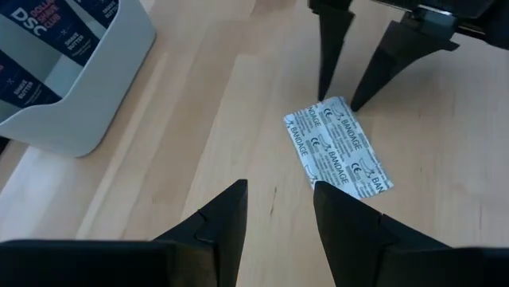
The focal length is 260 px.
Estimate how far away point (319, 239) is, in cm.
18.9
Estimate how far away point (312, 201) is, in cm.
20.0
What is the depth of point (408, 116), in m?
0.210
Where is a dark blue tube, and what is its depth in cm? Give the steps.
Position in the image: (25, 92)
Opposite edges: (9, 102), (31, 74)
Span in the image = sqrt((31 - 9)^2 + (102 - 74)^2) = 36 px
True span ≈ 3.3 cm
Depth = focal length * true span / span in the image = 260 * 3.3 / 36 = 23.8 cm
